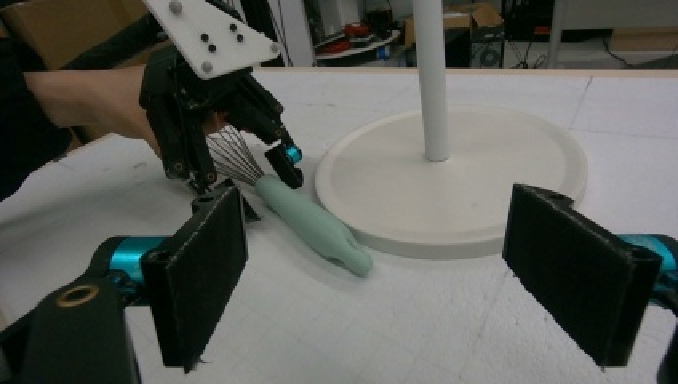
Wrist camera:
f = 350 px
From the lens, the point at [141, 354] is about 20.0 centimeters away.
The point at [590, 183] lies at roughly 23.9 centimeters from the camera.
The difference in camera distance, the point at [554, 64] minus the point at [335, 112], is 133.3 centimeters.
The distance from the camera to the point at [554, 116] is 32.5 centimeters.
